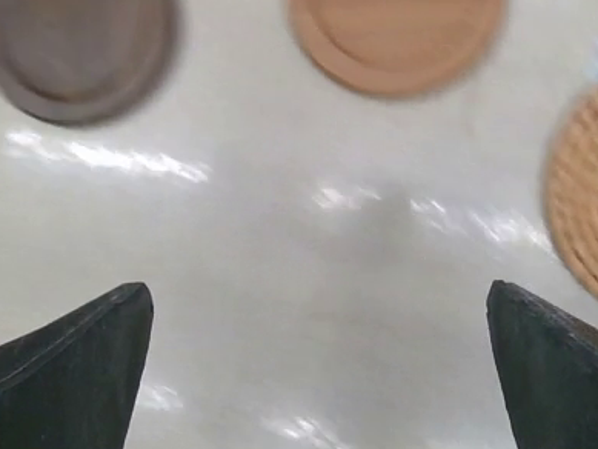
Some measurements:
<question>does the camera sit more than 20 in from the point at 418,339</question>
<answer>no</answer>
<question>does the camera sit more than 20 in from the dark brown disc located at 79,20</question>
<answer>no</answer>
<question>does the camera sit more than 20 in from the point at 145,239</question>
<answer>no</answer>
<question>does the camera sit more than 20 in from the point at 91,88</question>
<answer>no</answer>
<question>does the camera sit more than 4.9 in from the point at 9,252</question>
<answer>yes</answer>
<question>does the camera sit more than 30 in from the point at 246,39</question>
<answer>no</answer>
